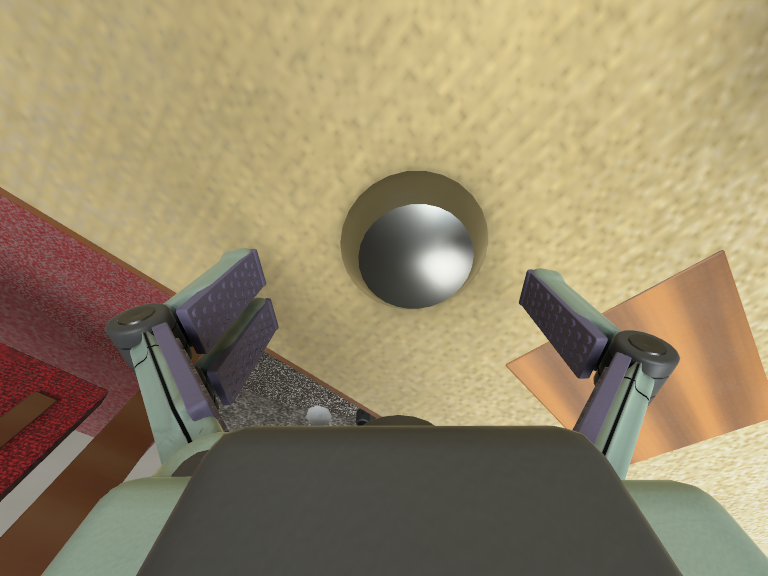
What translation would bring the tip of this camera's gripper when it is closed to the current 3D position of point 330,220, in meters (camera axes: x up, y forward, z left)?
(0.038, 0.022, 0.034)

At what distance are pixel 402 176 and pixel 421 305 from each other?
70 mm

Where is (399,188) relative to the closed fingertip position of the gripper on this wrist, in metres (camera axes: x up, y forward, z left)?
(0.049, 0.003, -0.003)

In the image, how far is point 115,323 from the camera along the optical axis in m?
0.076

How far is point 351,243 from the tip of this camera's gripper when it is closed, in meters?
0.036

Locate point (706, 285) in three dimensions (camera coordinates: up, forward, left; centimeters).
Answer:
(0.2, 16.9, -19.6)

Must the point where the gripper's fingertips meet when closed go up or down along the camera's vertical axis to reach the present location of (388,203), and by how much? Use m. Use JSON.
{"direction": "up", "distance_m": 0.041}

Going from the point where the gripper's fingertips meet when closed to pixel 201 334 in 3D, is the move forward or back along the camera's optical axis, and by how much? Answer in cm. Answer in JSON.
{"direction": "back", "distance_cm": 4.4}

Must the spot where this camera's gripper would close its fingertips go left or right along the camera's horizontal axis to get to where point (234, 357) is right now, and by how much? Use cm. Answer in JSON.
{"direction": "left", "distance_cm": 6.2}

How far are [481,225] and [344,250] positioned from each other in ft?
0.247

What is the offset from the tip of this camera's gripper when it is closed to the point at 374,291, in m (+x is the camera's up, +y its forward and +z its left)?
(-0.002, 0.022, 0.010)

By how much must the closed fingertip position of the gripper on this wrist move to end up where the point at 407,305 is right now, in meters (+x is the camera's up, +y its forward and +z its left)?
(-0.010, 0.026, -0.009)

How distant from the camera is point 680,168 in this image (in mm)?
137

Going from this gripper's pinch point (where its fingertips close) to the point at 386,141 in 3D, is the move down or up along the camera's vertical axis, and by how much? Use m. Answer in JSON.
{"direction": "up", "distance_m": 0.071}

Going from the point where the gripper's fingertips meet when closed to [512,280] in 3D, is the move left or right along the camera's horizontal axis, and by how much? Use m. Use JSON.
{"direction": "right", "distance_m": 0.075}

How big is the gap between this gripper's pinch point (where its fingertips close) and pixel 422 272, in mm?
21

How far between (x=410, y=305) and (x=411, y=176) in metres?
0.069

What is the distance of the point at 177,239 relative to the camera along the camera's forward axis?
0.534 feet

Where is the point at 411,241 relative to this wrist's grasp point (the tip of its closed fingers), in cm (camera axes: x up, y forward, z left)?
(2.3, 0.3, -0.9)

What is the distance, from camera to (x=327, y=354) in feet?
0.679
